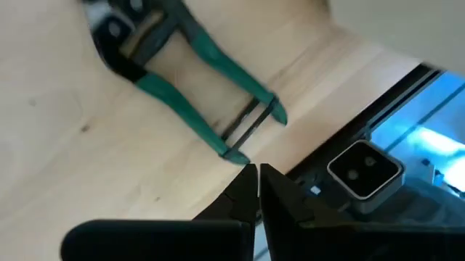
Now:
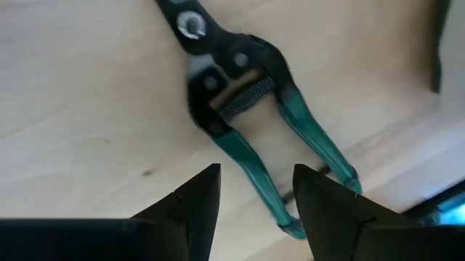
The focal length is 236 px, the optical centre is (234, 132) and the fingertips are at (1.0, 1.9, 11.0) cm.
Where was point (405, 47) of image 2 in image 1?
out of view
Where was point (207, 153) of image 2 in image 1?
[137, 100]
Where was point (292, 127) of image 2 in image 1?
[208, 64]
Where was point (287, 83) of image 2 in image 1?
[186, 19]
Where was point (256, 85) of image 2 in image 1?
[160, 26]
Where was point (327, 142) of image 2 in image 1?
[245, 74]
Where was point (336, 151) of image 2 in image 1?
[256, 81]
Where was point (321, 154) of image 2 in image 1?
[243, 85]
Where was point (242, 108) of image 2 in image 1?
[152, 50]
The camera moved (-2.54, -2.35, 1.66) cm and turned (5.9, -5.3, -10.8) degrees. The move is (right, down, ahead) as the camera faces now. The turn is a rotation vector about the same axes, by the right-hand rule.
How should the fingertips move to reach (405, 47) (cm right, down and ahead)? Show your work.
Same point in image 1: out of view, so can't triangulate
Depth by eye ≈ 12.2 cm
Right of the camera = (x - centre x) · depth / focal length = (405 - 234) · 12.2 / 236 = 8.8 cm
Down from the camera = (y - centre y) · depth / focal length = (47 - 132) · 12.2 / 236 = -4.4 cm
From the fingertips = (right, down, depth) - fingertips = (8.8, -4.4, 12.2) - (1.0, 1.9, 11.0) = (7.8, -6.3, 1.2) cm
Between the fingers? no
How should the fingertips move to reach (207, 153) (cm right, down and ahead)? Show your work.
Same point in image 1: (137, 100)
Lens distortion: small
Without the rotation = (137, 100) rotated by (-5.9, 5.3, 10.8) degrees = (168, 110)
Parallax in y = 110 - 153 = -43 px
Pixels from centre = 110 - 132 = -22 px
Depth = (focal length · move down - pixels from centre · move ahead) / parallax = (236 · (-2.35) - (-22) · 1.66) / (-43) = (-554.6 - (-36.52)) / (-43) = -518.08 / (-43) = 12.0 cm
Right of the camera = (x - centre x) · depth / focal length = (207 - 234) · 12.0 / 236 = -1.4 cm
Down from the camera = (y - centre y) · depth / focal length = (153 - 132) · 12.0 / 236 = 1.1 cm
From the fingertips = (right, down, depth) - fingertips = (-1.4, 1.1, 12.0) - (1.0, 1.9, 11.0) = (-2.4, -0.8, 1.0) cm
Between the fingers? maybe
